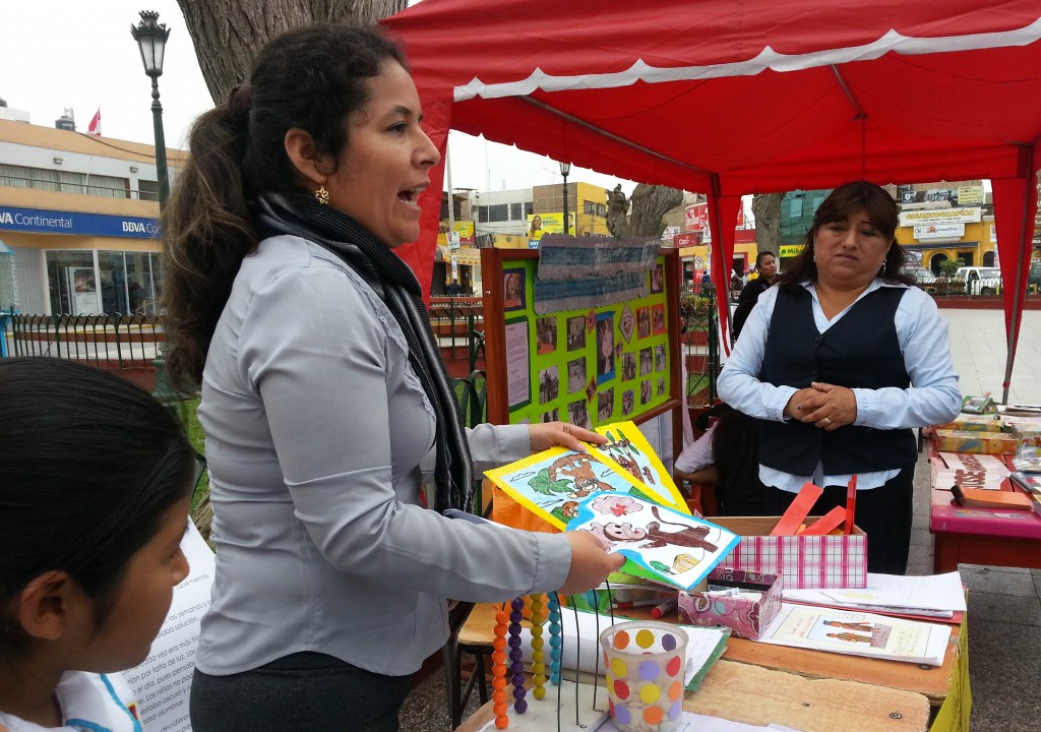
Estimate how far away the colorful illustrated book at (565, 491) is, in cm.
150.3
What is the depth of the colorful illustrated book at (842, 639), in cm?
160.1
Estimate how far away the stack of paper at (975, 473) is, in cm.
358.6
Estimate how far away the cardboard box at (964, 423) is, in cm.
434.0
